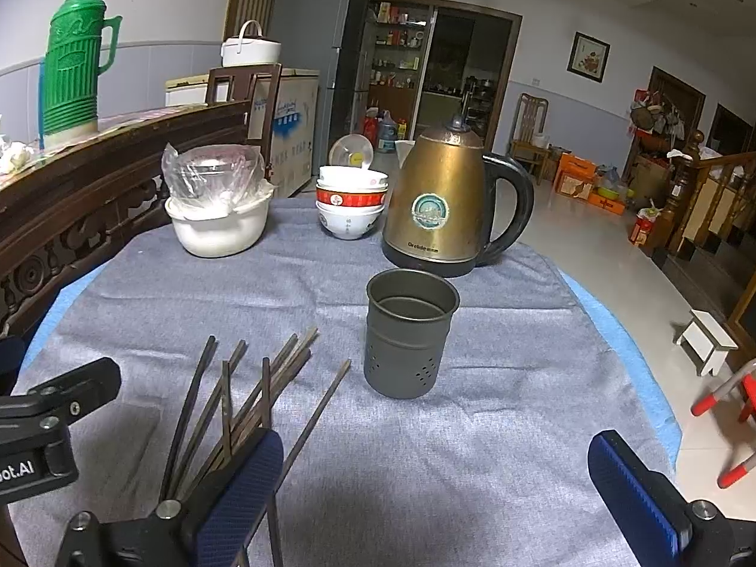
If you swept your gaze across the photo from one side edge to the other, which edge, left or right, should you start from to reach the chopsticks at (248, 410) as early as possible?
left
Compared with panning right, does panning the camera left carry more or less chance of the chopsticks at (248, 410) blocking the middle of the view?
more
